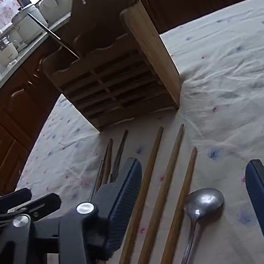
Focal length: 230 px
Between the point at (111, 123) and the spoon @ (200, 208), the one more in the foreground is the spoon @ (200, 208).
The range from the camera to the point at (61, 158) is 15.0 in.
By my estimate, the point at (77, 84) is 11.9 in from the camera.
